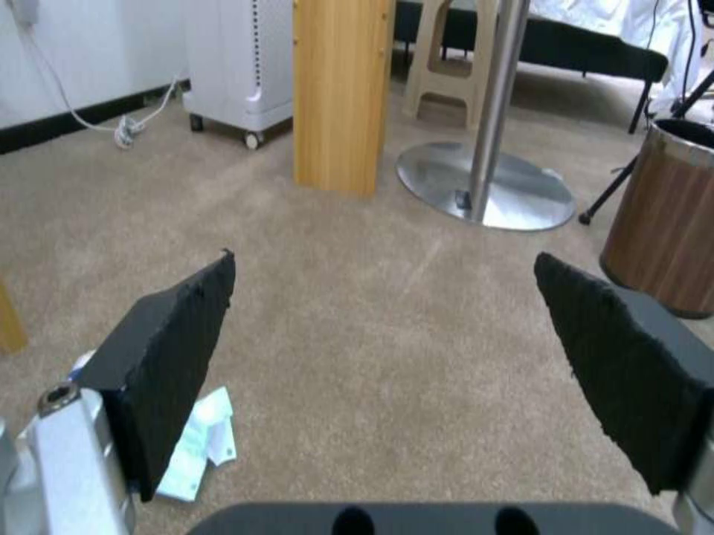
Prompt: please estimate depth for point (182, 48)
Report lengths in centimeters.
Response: 158.1 centimeters

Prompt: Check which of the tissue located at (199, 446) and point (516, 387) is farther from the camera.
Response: point (516, 387)

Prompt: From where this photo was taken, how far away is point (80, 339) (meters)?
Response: 0.567 meters

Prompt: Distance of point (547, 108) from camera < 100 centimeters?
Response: nope

